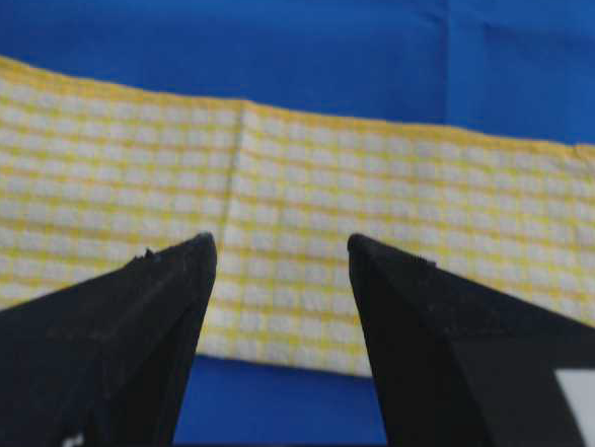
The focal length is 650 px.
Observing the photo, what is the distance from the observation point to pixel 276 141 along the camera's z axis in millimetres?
339

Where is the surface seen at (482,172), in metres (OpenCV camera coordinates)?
(0.097, -0.027, 0.340)

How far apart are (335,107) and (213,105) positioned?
0.067 m

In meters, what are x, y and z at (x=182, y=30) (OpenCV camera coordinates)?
(-0.066, -0.111, 0.371)

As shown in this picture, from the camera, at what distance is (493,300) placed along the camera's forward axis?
0.100 m

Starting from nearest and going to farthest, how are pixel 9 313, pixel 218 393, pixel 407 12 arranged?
pixel 9 313 < pixel 218 393 < pixel 407 12

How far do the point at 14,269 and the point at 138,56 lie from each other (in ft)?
0.455

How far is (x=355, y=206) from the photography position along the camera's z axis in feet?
1.054

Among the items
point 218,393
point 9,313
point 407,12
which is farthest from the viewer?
point 407,12

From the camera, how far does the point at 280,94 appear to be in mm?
357

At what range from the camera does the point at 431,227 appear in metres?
0.322

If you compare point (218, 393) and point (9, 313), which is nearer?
point (9, 313)

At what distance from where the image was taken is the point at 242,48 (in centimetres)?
36.9

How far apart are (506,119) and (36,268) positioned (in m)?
0.260

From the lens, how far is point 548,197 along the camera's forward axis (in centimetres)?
33.8

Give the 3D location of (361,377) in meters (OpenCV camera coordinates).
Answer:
(0.029, 0.070, 0.293)

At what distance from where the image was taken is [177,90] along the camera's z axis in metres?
0.352

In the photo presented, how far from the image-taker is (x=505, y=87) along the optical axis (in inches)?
14.72

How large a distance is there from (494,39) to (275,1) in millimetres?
133

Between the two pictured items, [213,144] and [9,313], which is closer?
[9,313]

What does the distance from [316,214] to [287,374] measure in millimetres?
78

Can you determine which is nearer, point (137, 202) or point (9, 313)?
point (9, 313)

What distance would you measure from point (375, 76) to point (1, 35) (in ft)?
0.698
